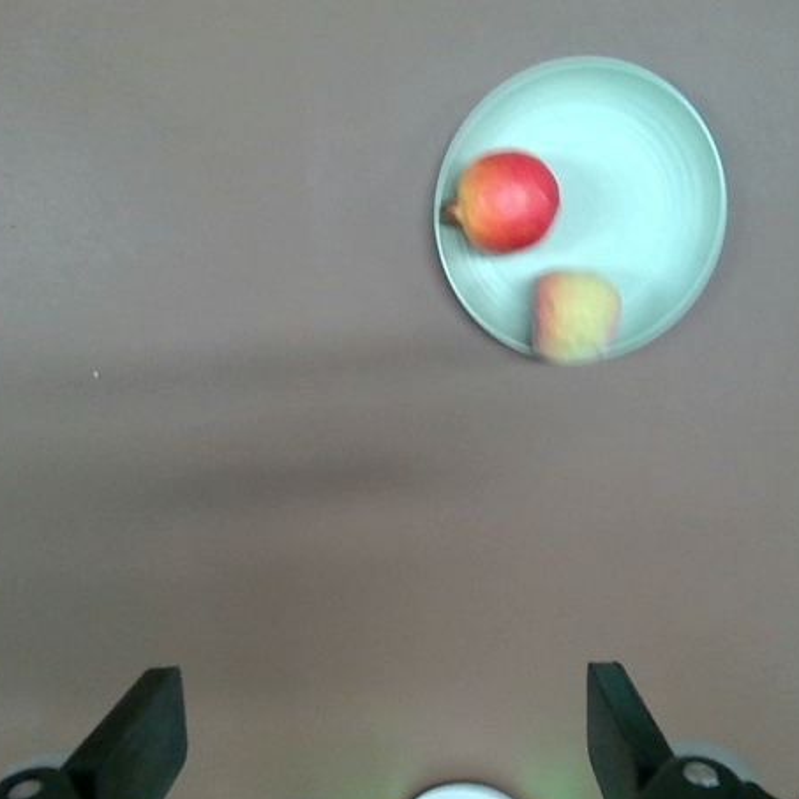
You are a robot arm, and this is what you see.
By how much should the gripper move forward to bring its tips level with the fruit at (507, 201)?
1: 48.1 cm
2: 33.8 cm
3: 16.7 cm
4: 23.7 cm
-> 2
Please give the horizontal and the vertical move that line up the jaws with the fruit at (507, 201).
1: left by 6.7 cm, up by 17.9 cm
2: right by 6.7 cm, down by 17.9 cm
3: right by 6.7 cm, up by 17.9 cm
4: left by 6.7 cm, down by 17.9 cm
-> 3
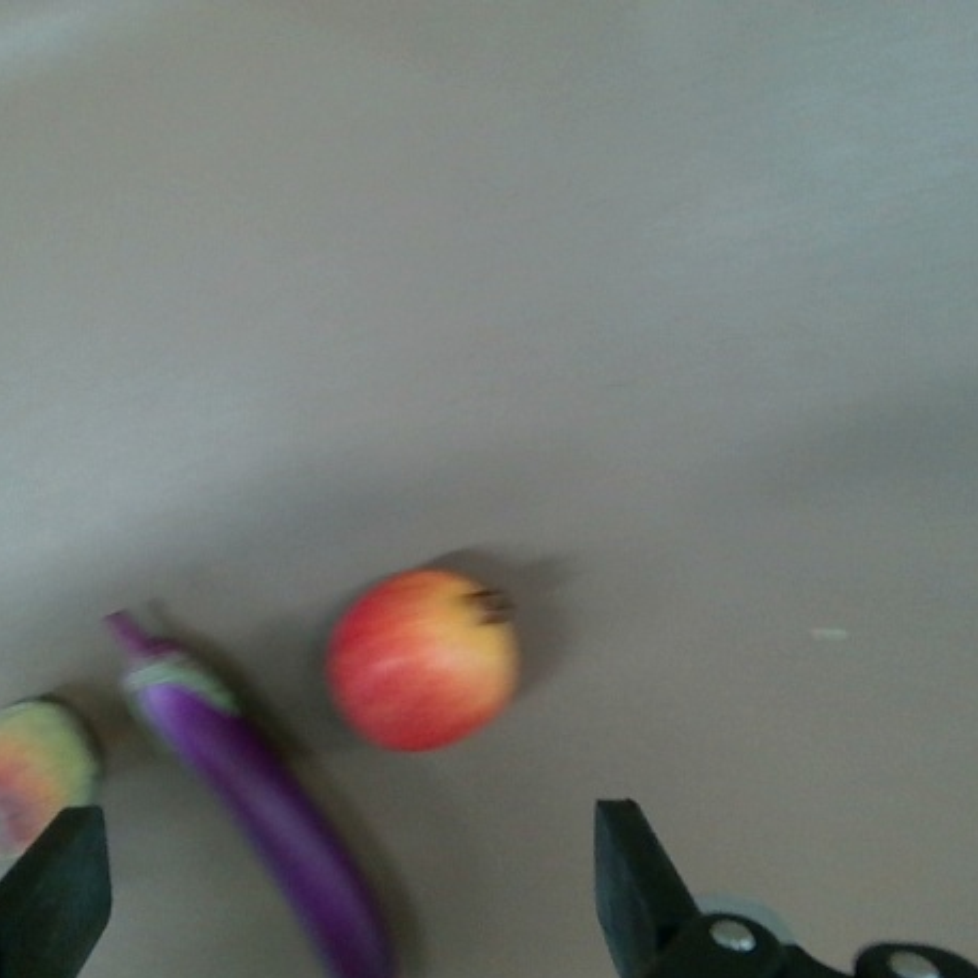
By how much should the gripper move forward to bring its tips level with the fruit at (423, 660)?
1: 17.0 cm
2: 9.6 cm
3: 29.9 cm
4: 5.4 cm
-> 1
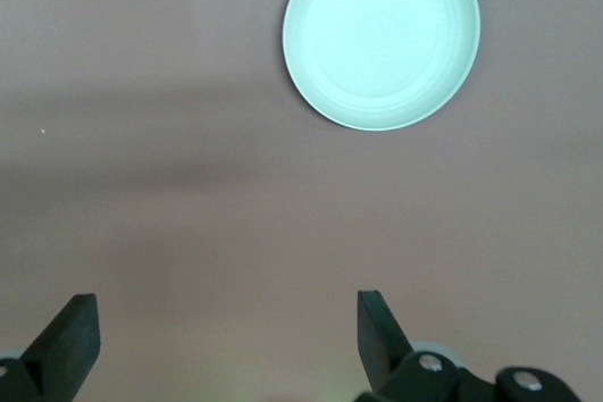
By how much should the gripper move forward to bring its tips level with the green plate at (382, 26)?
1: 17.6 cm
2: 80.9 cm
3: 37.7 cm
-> 3
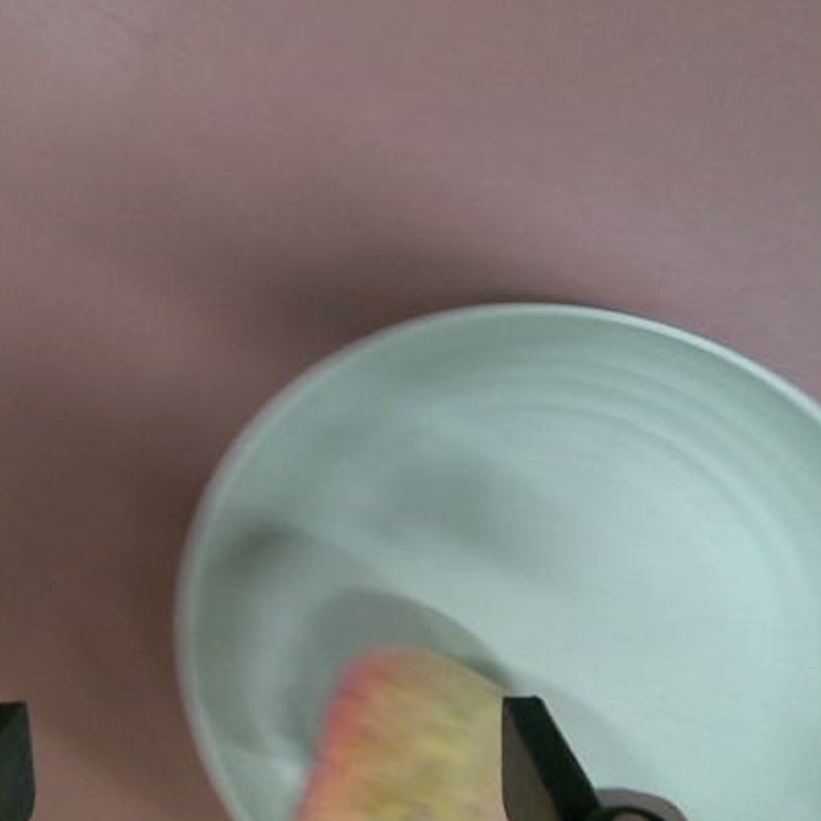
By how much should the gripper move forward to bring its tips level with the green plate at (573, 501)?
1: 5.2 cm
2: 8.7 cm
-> 2
